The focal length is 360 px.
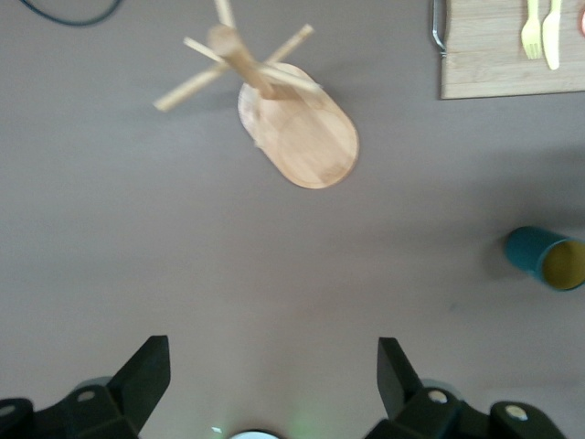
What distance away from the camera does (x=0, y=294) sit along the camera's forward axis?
663 mm

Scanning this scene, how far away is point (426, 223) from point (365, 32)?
324 mm

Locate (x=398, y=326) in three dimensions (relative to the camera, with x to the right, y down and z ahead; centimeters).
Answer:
(18.8, 19.0, 64.8)

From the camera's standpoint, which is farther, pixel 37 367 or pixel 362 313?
pixel 37 367

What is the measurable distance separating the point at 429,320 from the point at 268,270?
307mm

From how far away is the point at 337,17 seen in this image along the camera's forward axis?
0.544 meters

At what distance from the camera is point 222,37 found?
0.292 metres

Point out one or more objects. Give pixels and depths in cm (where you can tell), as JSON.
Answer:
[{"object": "cup", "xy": [548, 257]}, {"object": "rack", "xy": [298, 128], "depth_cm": 57.1}]

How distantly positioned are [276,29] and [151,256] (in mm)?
438

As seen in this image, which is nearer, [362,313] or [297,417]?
[362,313]

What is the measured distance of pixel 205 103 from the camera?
57.9 cm

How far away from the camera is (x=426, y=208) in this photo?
1.972 ft

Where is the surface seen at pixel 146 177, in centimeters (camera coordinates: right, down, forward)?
(-25.6, -7.8, 60.7)

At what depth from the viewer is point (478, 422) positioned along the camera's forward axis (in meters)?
0.100

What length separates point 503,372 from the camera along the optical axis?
0.660m

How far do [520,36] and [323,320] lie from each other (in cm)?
55.4

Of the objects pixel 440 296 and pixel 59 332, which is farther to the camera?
pixel 59 332

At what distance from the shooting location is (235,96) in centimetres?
57.5
